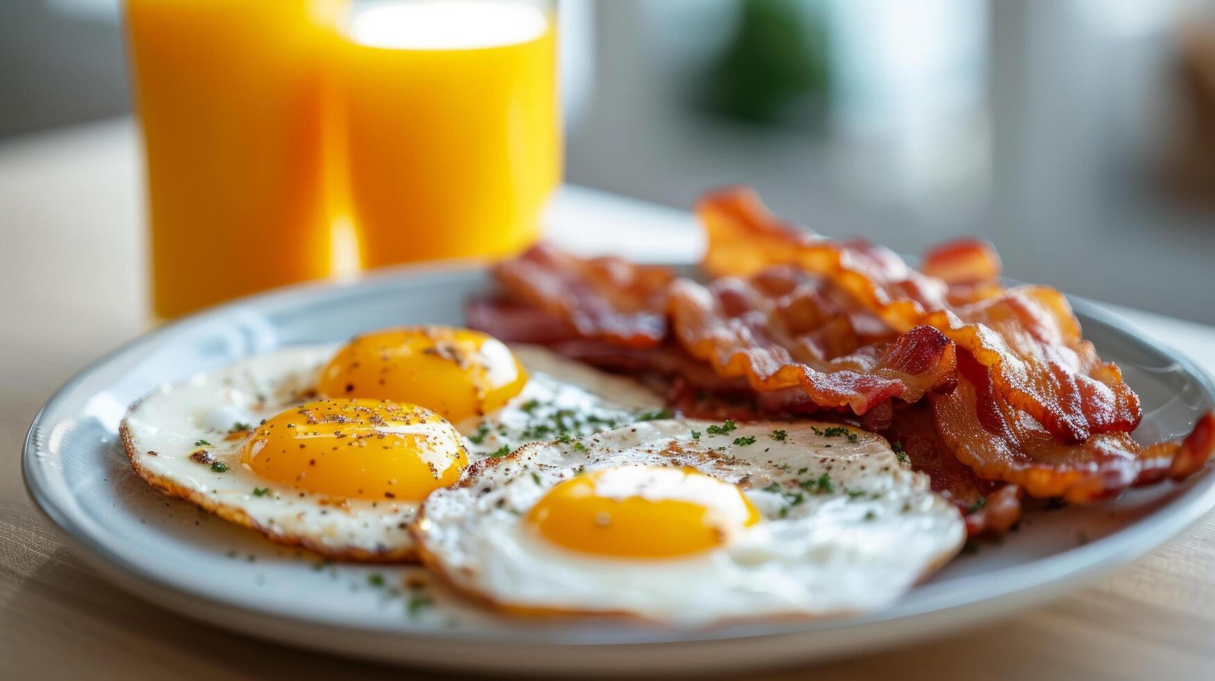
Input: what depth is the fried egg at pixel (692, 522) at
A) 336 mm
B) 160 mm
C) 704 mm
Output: A)
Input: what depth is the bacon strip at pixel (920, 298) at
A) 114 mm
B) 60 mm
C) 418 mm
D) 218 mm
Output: C)
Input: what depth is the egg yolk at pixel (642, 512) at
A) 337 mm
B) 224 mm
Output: A)
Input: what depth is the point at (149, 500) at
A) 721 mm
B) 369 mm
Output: B)
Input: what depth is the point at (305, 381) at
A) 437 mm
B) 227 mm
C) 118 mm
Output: A)
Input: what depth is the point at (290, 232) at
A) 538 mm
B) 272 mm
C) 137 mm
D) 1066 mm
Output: A)
